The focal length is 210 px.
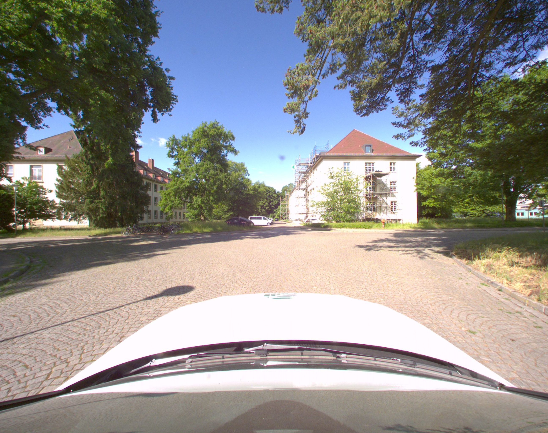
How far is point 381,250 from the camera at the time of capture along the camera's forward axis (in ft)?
31.0

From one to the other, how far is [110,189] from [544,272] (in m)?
38.6

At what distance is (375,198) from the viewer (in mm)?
36067

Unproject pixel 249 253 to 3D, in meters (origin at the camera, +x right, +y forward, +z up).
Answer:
(-1.25, 9.09, -1.65)

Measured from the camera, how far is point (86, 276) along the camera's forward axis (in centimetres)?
593

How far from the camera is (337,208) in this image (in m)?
30.3

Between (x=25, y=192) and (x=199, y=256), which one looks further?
(x=25, y=192)

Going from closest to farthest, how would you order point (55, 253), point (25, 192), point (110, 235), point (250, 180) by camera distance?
point (55, 253) → point (110, 235) → point (25, 192) → point (250, 180)

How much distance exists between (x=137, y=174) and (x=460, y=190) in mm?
40683

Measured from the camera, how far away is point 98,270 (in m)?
6.48

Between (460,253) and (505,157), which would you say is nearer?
(505,157)

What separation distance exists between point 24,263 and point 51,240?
594 inches

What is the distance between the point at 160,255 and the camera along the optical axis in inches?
357

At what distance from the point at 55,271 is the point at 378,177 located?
3873cm

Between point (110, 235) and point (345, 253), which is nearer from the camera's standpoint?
point (345, 253)

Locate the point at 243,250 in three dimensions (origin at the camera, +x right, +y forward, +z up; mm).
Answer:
(-1660, 9894, -1678)

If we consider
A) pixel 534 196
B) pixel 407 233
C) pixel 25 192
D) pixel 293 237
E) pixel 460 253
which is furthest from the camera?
pixel 25 192

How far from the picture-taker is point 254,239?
50.3 feet

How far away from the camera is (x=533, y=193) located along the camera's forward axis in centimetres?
2532

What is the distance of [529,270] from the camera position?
14.9ft

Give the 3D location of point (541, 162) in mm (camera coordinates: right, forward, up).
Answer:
(7032, 5473, 1401)

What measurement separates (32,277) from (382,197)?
3986 centimetres

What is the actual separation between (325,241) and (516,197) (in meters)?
26.9
